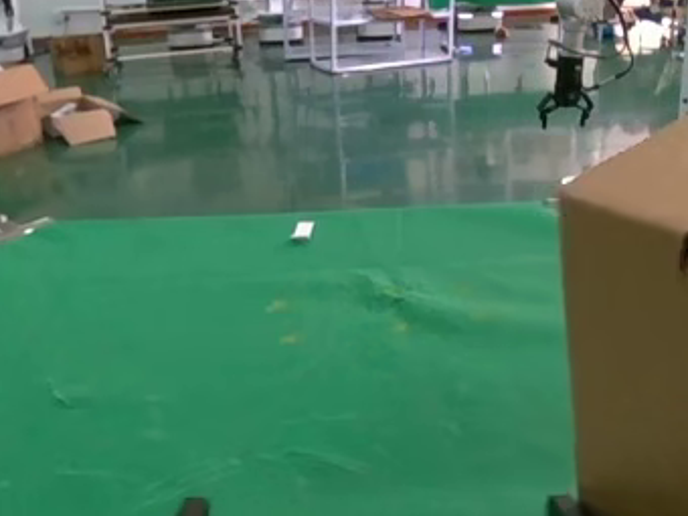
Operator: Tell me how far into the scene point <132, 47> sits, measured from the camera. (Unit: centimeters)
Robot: approximately 544.2 cm
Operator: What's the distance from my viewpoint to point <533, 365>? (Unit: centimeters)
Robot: approximately 62.4 cm
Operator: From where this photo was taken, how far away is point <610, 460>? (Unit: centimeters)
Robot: approximately 15.8 cm
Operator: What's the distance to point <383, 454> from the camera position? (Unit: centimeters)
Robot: approximately 53.6 cm
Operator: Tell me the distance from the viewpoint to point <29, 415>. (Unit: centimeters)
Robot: approximately 59.6 cm
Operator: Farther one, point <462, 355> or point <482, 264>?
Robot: point <482, 264>
